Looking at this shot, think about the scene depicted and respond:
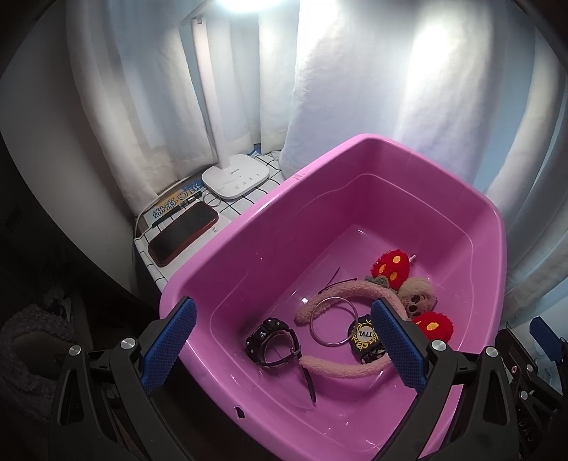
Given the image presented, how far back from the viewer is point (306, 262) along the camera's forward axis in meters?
0.344

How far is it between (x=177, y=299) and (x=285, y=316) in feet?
0.650

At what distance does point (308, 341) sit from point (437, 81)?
0.403 metres

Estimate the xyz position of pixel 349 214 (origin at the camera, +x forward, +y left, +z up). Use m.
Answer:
(0.374, -0.118, 0.042)

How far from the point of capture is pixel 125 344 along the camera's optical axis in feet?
0.204

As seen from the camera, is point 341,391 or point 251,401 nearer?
point 251,401

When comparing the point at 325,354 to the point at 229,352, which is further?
the point at 325,354

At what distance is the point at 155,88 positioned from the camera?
1.037ft

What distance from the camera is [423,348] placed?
65 mm

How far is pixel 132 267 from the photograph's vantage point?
54.1cm

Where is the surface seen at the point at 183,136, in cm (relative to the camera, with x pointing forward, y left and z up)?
(42.2, 22.7, 22.9)

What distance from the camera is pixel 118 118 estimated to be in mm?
307

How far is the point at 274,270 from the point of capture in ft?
0.879

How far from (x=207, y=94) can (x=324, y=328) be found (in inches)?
18.81

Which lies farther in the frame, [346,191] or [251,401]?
[346,191]

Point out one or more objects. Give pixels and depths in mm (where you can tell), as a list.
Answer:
- pink plastic tub (355,149): 268 mm
- black wristwatch (271,342)

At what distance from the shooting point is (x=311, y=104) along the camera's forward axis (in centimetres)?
30.4

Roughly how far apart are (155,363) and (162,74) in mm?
472
